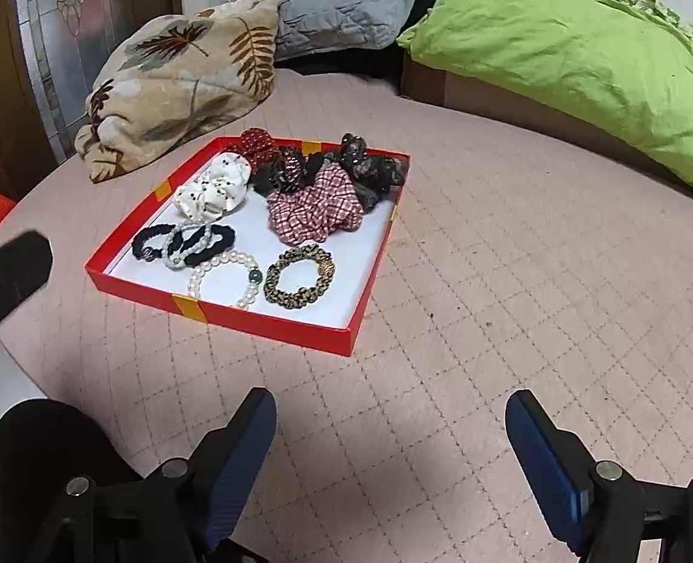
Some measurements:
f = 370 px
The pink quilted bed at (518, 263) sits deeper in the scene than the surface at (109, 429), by 97 mm.
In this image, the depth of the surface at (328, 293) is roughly 291 mm.
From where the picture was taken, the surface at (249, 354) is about 259 mm away.
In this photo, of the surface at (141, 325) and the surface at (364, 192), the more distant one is the surface at (364, 192).
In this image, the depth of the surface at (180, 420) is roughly 229 mm.
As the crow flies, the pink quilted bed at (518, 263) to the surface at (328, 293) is 183 mm.
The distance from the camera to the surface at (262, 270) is 310 mm.
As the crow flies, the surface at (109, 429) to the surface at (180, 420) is 72 mm.
